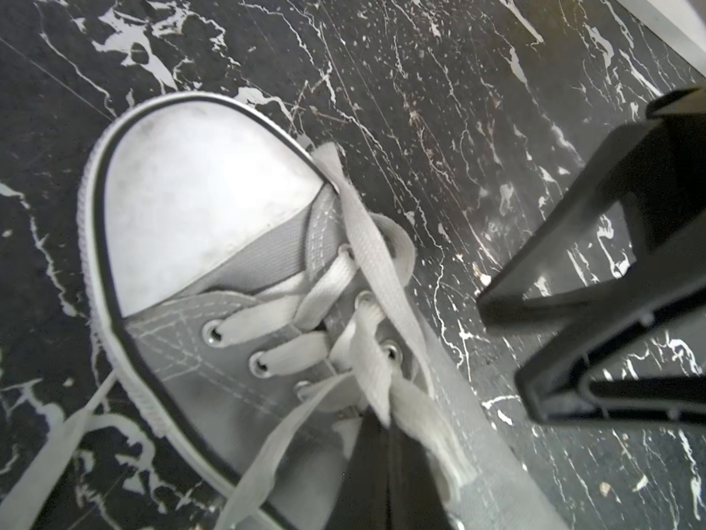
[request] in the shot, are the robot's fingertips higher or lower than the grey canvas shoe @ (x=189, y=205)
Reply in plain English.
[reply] In the shot, the robot's fingertips appear lower than the grey canvas shoe @ (x=189, y=205).
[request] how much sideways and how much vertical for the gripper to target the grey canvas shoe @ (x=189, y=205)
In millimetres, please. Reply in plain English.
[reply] The end effector points straight at the grey canvas shoe @ (x=189, y=205) after shifting 60 mm left and 48 mm up.
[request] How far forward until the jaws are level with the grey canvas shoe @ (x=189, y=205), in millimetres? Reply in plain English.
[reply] Depth-wise, along the approach, the grey canvas shoe @ (x=189, y=205) lies in front of the fingers by 31 mm.
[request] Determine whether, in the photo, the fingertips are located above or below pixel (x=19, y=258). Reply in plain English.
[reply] The fingertips appear below pixel (x=19, y=258) in the photo.
